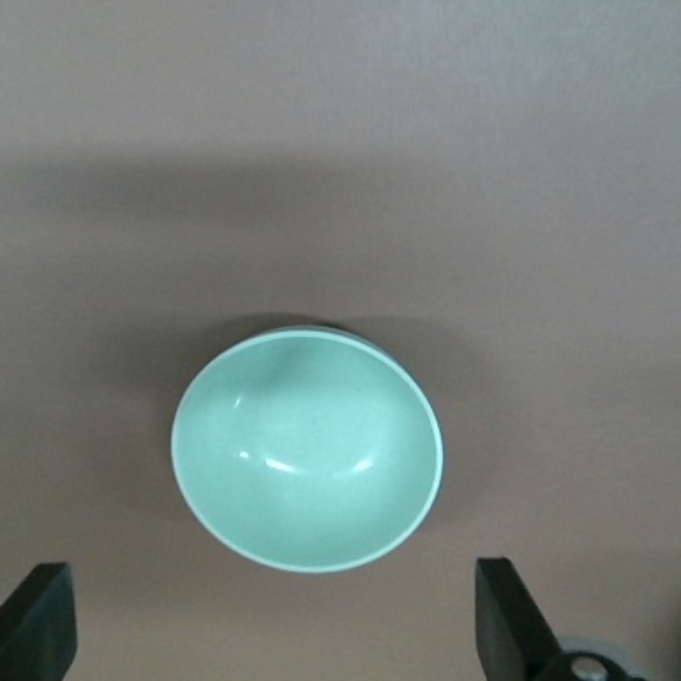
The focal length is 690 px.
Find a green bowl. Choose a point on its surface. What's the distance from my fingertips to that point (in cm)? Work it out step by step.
Where the fingertips would meet: at (277, 568), depth ~ 16.4 cm
Green bowl: at (307, 441), depth ~ 38.9 cm
Forward = object depth - fingertip depth = 38.9 - 16.4 = 22.5 cm
Right of the fingertips ~ 0.3 cm
Down from the fingertips ~ 0.9 cm
Distance = sqrt(forward**2 + right**2 + down**2) = sqrt(22.5**2 + 0.3**2 + 0.9**2) = 22.5 cm
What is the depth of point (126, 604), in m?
0.440
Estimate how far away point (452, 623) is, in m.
0.426
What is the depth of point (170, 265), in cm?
36.7
